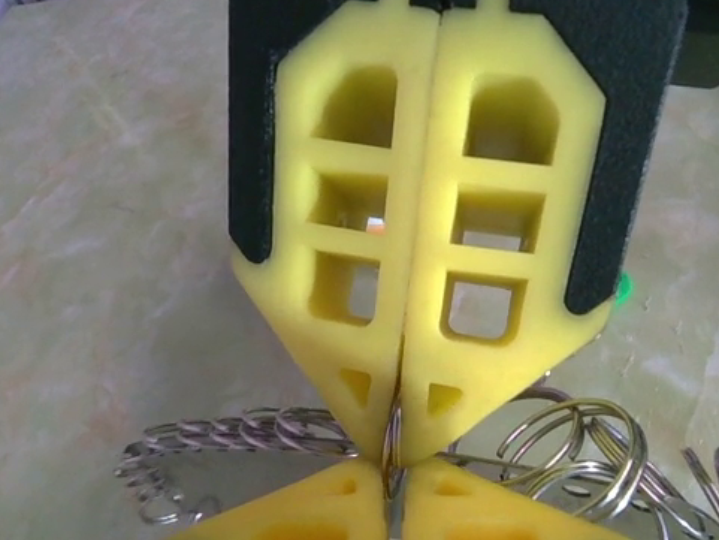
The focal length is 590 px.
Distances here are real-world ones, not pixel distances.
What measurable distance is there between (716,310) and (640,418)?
67mm

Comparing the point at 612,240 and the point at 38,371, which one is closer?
the point at 612,240

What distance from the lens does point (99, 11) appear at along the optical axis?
64.5cm

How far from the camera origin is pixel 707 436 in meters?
0.229

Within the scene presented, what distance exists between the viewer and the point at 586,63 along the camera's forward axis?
6.3 centimetres

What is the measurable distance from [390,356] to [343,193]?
0.024 meters

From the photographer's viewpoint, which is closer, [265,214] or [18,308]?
[265,214]

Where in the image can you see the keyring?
(390, 455)

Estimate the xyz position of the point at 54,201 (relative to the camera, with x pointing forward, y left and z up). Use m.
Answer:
(0.440, 0.224, 0.051)

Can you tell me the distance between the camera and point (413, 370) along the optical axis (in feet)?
0.259

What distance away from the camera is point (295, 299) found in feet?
0.262

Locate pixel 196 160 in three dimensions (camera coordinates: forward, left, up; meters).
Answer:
(0.430, 0.117, 0.079)

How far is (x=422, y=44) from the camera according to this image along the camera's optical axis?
67mm

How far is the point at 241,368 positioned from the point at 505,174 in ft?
0.846

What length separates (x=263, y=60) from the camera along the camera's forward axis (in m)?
0.072

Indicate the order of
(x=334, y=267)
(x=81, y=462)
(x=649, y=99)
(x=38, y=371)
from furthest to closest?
1. (x=38, y=371)
2. (x=81, y=462)
3. (x=334, y=267)
4. (x=649, y=99)

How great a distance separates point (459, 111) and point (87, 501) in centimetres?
28.4

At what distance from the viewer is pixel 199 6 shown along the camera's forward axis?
1.946 ft
